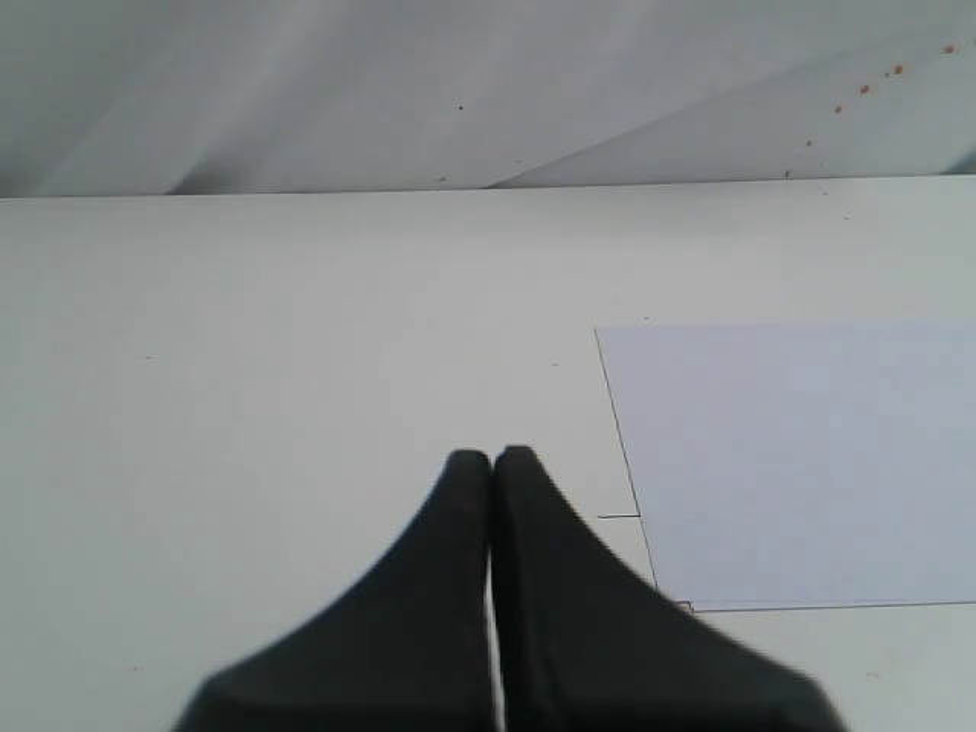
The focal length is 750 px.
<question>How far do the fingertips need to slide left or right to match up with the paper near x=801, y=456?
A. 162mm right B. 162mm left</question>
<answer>A</answer>
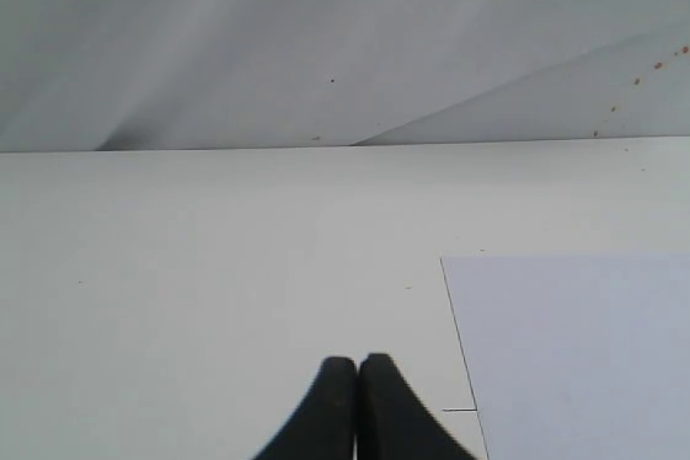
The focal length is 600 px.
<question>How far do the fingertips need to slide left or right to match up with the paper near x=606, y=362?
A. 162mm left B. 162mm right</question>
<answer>B</answer>
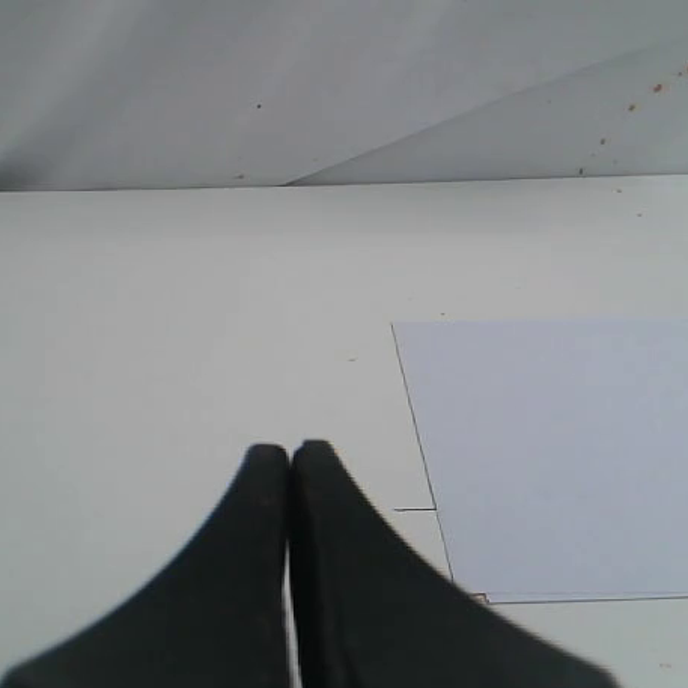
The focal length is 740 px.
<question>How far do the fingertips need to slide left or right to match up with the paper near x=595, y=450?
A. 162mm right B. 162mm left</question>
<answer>A</answer>
